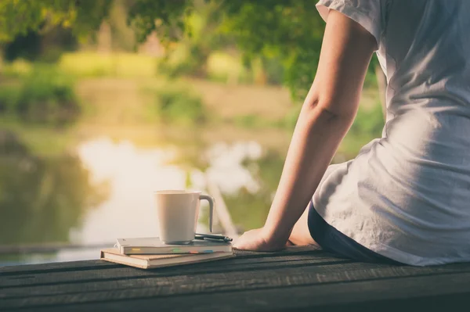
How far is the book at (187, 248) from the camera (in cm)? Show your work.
Opposite edges: (116, 246), (231, 245)
Physical span across the view: about 19.5 cm
Apparent span = sqrt((231 - 116)^2 + (246 - 245)^2) = 115 px
Focal length: about 1200 px
Depth = focal length * physical span / apparent span = 1200 * 19.5 / 115 = 203.5 cm
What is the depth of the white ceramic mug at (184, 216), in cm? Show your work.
Opposite edges: (157, 216), (213, 216)
Physical span across the view: about 9.6 cm
Apparent span = 213 - 157 = 56 px
Depth = focal length * physical span / apparent span = 1200 * 9.6 / 56 = 205.7 cm
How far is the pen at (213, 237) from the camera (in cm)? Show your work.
Opposite edges: (194, 236), (232, 239)
Physical span across the view: about 6.7 cm
Apparent span = sqrt((232 - 194)^2 + (239 - 236)^2) = 38 px
Depth = focal length * physical span / apparent span = 1200 * 6.7 / 38 = 211.6 cm
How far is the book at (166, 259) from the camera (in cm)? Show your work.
Opposite edges: (100, 253), (232, 256)
Physical span across the view: about 22.2 cm
Apparent span = sqrt((232 - 100)^2 + (256 - 253)^2) = 132 px
Depth = focal length * physical span / apparent span = 1200 * 22.2 / 132 = 201.8 cm
